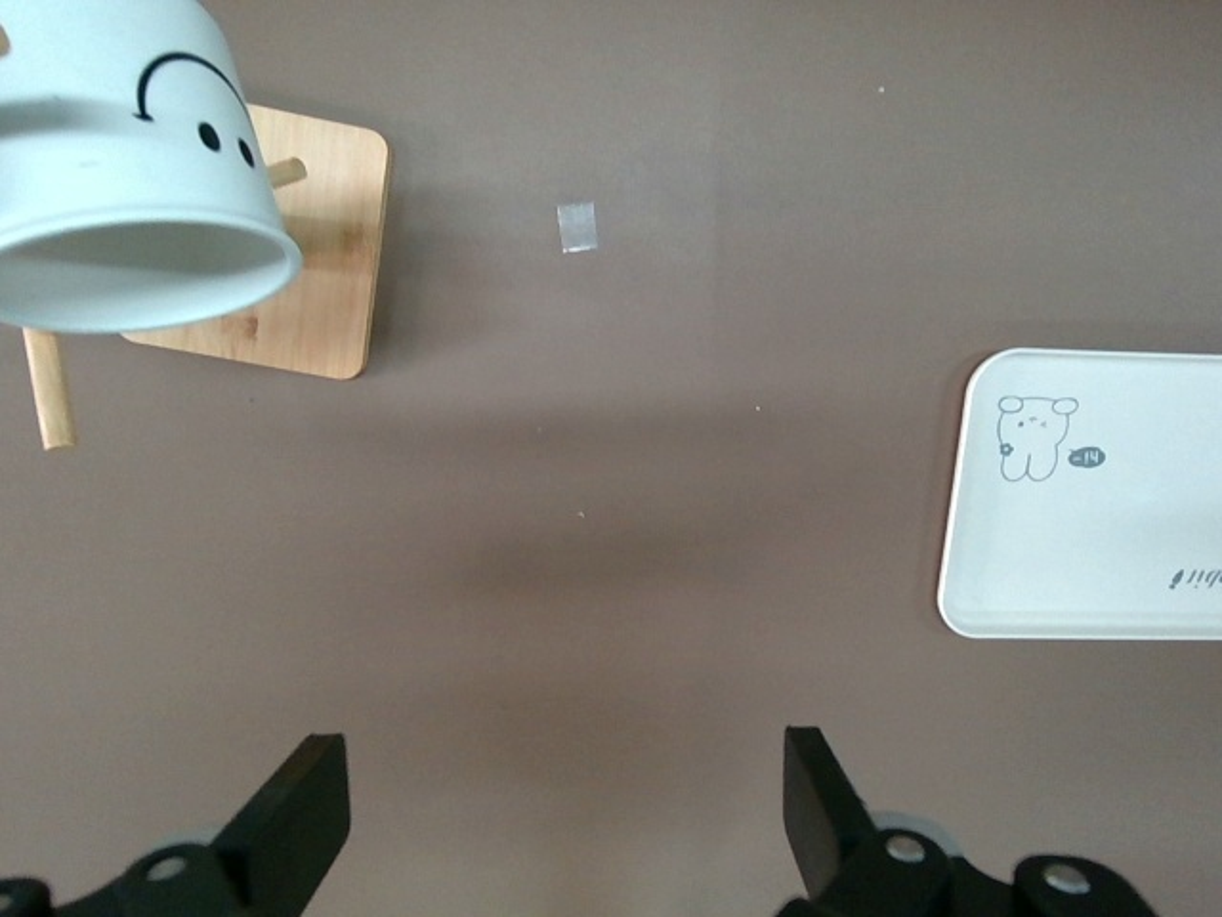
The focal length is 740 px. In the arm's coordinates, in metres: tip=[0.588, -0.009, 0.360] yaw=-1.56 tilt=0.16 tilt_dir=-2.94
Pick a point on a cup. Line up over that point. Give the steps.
Cup: at (115, 172)
Spot straight below the gripper: (585, 427)
Gap right in the image ≈ -0.123 m
Gap up in the image ≈ 0.132 m
Image right, in the arm's axes = (cos(yaw), sin(yaw)) = (cos(-1.56), sin(-1.56)) = (0.011, -1.000)
Image up, in the arm's axes = (-sin(yaw), cos(yaw)) = (1.000, 0.011)
Move = gap right × image right + gap up × image up = -0.123 × (0.011, -1.000) + 0.132 × (1.000, 0.011) = (0.131, 0.124) m
Goal = tip + move = (0.588, -0.009) + (0.131, 0.124) = (0.719, 0.115) m
Length of the move = √(0.131² + 0.124²) = 0.180 m
Already lined up (within 0.02 m)? 0.180 ≥ 0.02, so no
